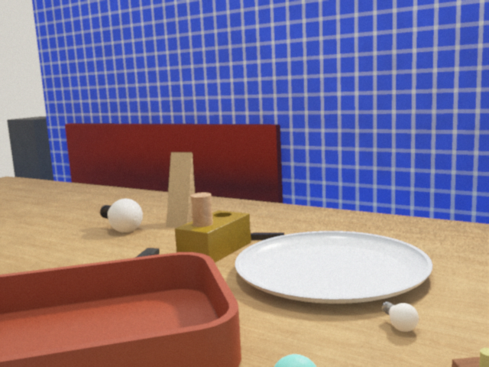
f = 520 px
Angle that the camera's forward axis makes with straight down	79°
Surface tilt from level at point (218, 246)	90°
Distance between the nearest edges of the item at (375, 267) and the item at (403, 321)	2 centimetres
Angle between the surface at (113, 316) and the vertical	90°
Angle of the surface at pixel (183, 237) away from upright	0°
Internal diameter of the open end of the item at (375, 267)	24 centimetres
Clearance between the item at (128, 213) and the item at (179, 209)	4 centimetres
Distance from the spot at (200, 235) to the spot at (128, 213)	21 centimetres
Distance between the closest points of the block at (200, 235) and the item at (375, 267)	4 centimetres
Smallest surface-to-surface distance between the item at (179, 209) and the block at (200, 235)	9 centimetres
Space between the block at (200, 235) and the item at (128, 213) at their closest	15 centimetres
